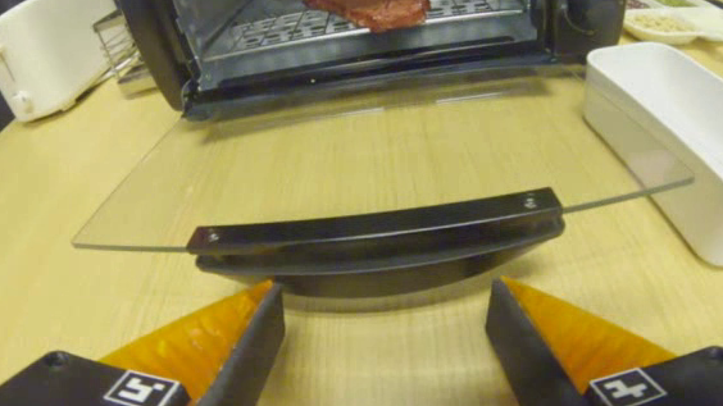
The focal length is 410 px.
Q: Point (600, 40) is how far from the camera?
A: 21.8 cm
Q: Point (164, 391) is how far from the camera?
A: 7.6 cm
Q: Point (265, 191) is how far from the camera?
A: 23.3 cm
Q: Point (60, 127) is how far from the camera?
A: 38.1 cm
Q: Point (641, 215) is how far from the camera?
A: 16.8 cm
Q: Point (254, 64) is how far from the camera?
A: 27.9 cm
